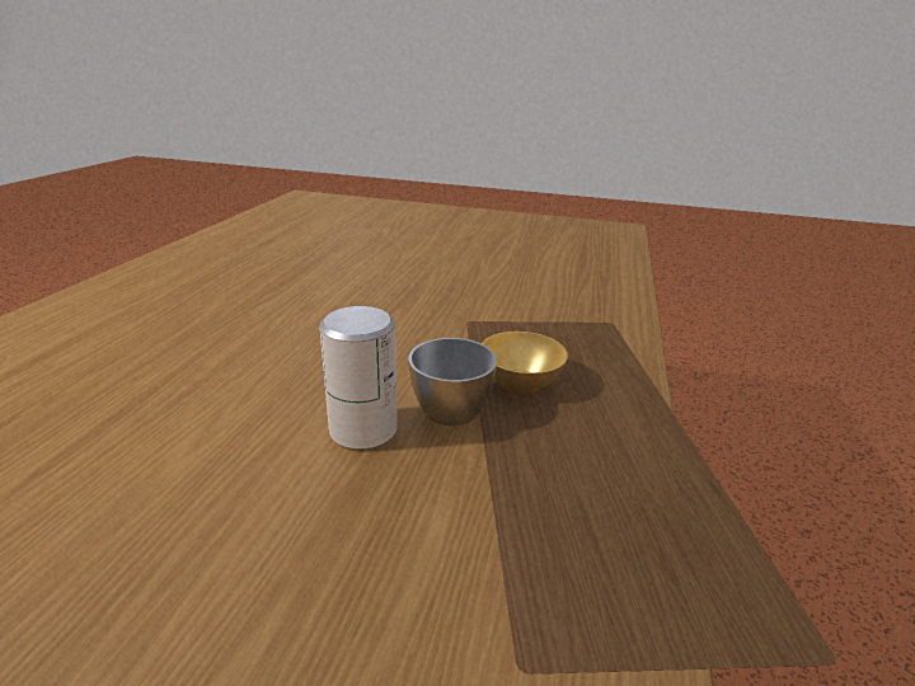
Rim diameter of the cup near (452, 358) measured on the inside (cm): 8.3 cm
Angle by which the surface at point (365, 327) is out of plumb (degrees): 89 degrees
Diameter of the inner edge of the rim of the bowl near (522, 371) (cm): 9.3 cm
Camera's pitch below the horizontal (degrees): 28 degrees
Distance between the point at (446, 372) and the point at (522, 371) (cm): 10.2 cm
